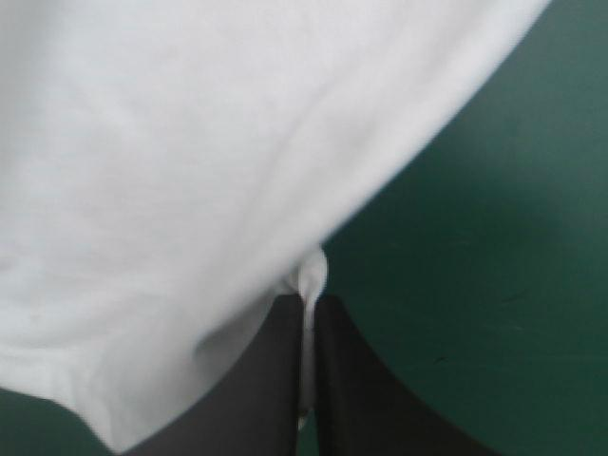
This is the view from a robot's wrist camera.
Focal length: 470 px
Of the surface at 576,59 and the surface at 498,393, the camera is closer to the surface at 576,59.
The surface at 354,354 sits 8.9 cm from the camera.
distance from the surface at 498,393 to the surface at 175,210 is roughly 12.1 cm
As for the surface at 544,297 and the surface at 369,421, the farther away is the surface at 544,297.
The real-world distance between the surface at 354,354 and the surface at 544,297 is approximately 8.4 cm.
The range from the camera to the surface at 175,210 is 14.5 cm.
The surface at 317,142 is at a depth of 13.0 cm.
